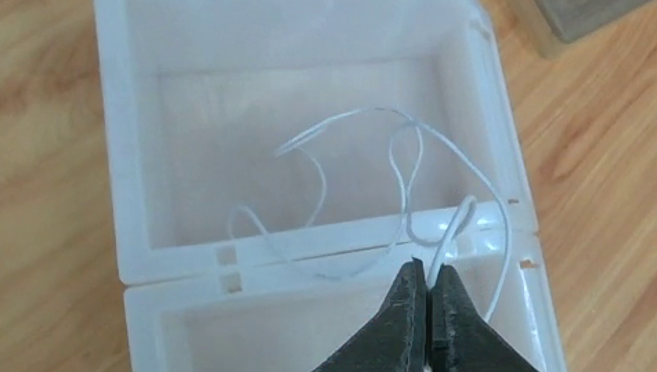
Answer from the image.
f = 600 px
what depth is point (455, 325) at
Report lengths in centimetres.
Its depth is about 9.9 centimetres.
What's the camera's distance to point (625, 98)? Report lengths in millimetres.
It's 345 millimetres away.
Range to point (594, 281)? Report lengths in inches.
I'd estimate 12.4 inches.
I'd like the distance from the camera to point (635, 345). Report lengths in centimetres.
About 30.9 centimetres from the camera.
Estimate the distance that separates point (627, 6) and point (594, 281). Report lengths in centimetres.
Roughly 16.5 centimetres.
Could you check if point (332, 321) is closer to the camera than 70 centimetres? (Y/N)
Y.
